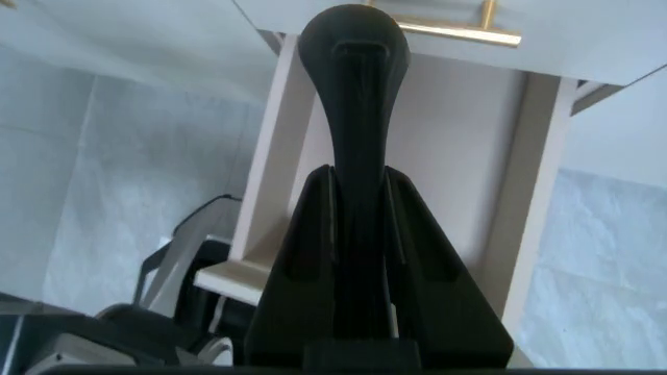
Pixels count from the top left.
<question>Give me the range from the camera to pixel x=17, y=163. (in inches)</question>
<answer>36.0 in.</answer>
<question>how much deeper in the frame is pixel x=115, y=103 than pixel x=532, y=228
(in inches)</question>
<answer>27.0 in.</answer>
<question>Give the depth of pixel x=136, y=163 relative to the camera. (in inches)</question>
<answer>41.7 in.</answer>
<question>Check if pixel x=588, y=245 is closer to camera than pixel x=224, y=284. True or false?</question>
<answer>False.</answer>
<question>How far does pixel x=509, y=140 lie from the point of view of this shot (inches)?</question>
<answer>19.0 in.</answer>
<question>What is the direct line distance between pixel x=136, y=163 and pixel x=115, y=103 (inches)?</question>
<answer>7.9 in.</answer>
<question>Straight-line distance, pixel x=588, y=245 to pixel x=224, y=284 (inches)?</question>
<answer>32.2 in.</answer>
